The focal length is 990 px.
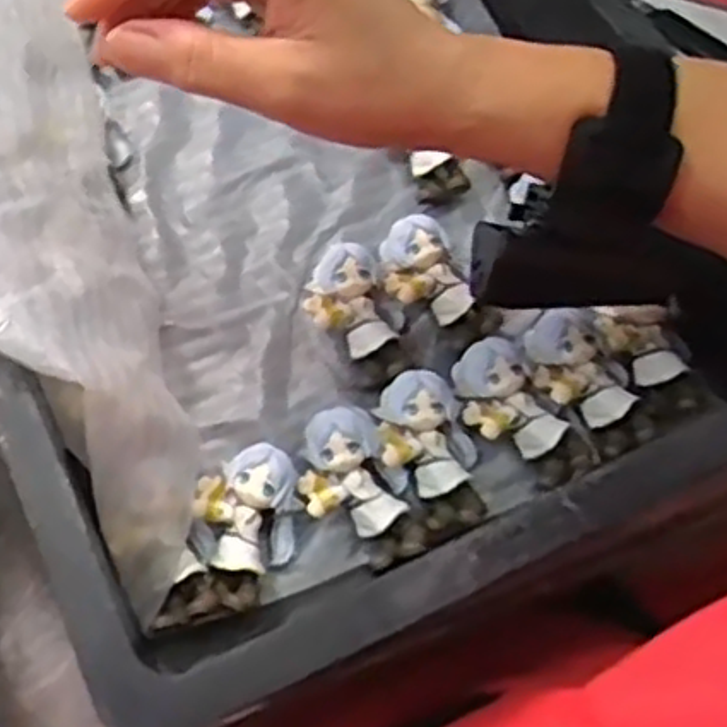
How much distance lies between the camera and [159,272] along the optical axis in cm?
44.5

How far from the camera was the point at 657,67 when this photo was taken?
355mm

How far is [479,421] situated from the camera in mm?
428

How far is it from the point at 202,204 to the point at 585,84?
19.8 cm

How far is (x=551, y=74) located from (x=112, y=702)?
24.4cm

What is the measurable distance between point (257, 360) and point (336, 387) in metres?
0.04

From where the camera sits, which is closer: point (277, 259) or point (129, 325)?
point (129, 325)

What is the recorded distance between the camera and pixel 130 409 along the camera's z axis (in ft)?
1.19

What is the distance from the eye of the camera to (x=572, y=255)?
37.2cm

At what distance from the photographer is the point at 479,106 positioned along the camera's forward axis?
326 mm

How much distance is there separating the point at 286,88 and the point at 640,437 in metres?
0.22

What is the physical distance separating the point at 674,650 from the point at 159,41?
0.23 metres

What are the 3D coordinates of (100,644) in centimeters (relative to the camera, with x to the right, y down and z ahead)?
(-8.1, 8.4, 30.6)

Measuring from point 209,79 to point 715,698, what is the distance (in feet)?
0.71

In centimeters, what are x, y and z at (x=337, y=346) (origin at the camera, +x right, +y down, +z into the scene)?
(-1.2, -0.8, 44.3)

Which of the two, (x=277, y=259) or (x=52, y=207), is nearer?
(x=52, y=207)

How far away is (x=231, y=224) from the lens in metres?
0.46

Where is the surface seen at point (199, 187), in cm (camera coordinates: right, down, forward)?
(-7.9, -8.5, 46.6)

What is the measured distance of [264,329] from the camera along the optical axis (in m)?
0.44

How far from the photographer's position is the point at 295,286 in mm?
453
